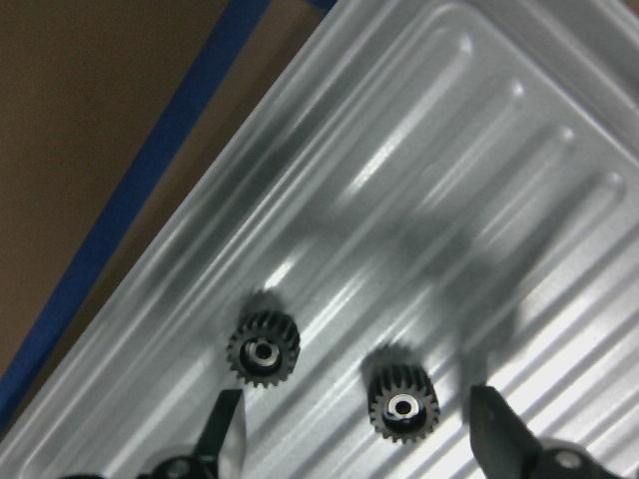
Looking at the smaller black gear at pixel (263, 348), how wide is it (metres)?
0.022 m
